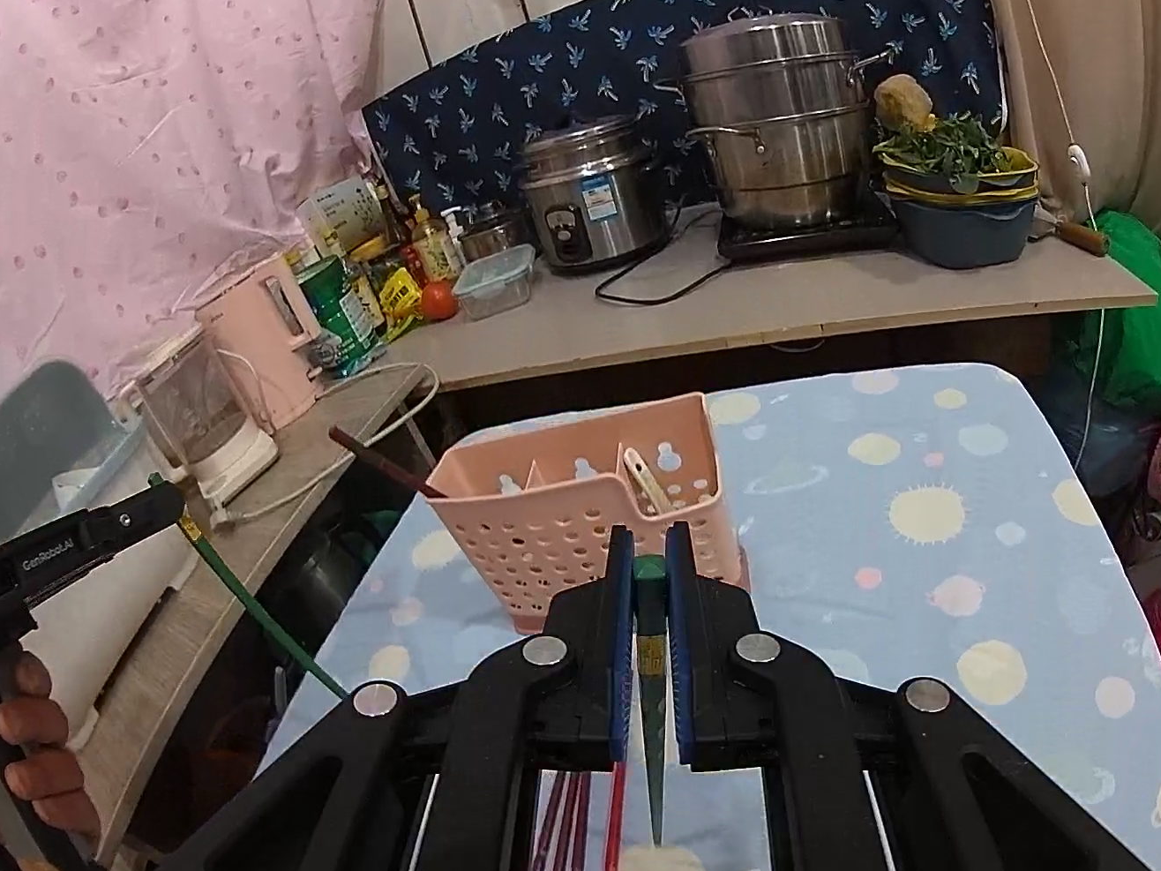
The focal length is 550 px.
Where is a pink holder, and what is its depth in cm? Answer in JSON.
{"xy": [594, 514], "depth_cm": 31.9}
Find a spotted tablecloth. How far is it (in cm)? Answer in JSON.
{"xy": [956, 522], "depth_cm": 36.6}
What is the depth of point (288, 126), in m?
0.878
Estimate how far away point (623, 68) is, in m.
0.975
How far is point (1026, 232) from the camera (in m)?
0.601
